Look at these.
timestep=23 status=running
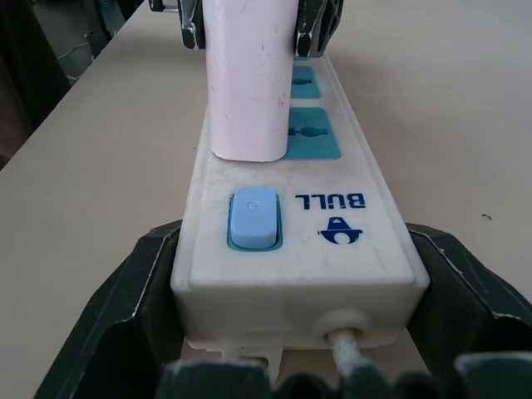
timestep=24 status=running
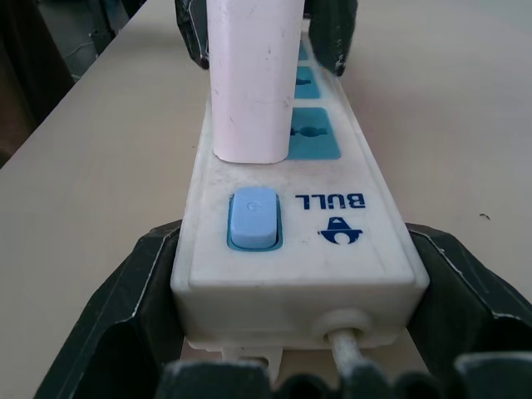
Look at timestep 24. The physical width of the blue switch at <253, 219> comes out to 0.5 inches.
